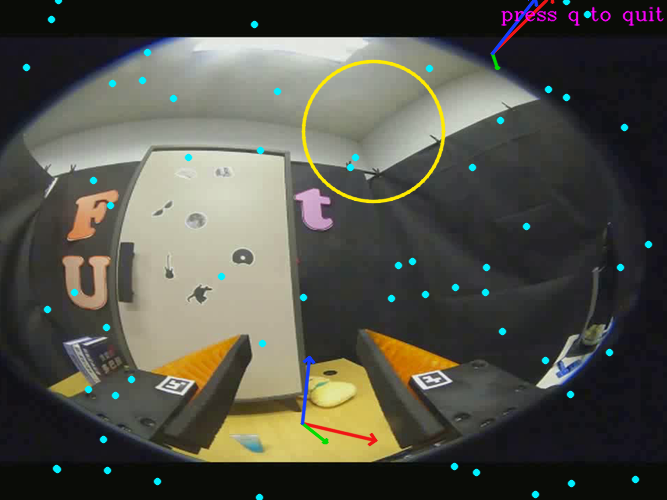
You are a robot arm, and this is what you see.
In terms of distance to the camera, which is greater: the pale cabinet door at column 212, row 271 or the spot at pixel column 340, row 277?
The spot at pixel column 340, row 277
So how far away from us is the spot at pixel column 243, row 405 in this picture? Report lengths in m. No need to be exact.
0.45 meters
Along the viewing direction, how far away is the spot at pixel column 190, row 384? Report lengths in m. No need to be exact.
0.06 meters
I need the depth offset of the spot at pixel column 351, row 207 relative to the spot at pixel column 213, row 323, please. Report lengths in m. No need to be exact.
0.86 meters
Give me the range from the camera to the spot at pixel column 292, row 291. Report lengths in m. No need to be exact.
0.46 meters
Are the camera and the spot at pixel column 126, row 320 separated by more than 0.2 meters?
Yes
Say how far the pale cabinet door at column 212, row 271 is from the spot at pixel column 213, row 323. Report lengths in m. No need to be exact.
0.12 meters
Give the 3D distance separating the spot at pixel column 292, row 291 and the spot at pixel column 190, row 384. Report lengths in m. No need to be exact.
0.40 meters
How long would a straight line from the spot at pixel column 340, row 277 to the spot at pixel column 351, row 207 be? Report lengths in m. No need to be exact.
0.44 meters
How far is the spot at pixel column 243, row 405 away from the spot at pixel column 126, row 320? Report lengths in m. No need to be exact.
0.42 meters
